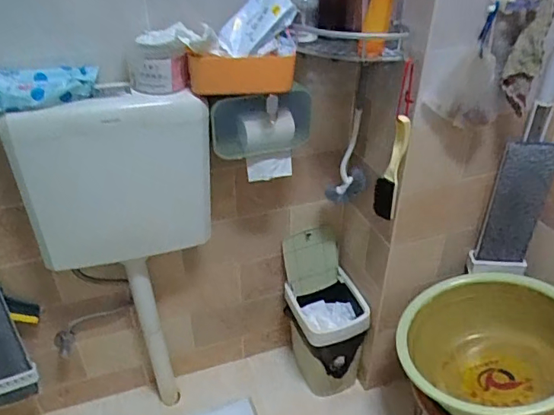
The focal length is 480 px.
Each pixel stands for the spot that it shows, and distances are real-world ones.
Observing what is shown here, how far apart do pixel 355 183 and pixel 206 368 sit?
765 millimetres

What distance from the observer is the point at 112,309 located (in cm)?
123.2

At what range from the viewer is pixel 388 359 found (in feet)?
4.583

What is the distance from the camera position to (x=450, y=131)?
98.6 centimetres

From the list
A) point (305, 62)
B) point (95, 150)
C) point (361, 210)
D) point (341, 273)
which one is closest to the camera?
point (95, 150)

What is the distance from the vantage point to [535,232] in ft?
3.918

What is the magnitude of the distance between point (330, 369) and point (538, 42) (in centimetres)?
94.4

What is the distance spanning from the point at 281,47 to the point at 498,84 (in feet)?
1.428

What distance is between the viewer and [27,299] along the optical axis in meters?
1.146

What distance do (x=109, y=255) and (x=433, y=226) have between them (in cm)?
75.7

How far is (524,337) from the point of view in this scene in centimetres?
122.7

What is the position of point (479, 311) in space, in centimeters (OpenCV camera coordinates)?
(51.3, 26.4, 123.8)

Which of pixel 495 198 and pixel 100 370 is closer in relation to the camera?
pixel 495 198

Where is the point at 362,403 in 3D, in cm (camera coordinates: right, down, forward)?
(25.4, 58.5, 143.6)

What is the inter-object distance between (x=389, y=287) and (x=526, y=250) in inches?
13.89

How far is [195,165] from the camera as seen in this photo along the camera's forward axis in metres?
0.985

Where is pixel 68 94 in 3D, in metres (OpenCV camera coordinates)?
(-0.363, -0.196, 0.822)

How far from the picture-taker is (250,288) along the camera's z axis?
1373 millimetres

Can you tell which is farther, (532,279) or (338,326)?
(338,326)

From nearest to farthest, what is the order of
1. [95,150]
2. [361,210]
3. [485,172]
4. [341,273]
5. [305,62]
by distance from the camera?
[95,150]
[305,62]
[485,172]
[361,210]
[341,273]

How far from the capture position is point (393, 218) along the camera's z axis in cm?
111.0

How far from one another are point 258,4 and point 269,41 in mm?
69

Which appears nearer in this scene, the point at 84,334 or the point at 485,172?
the point at 485,172
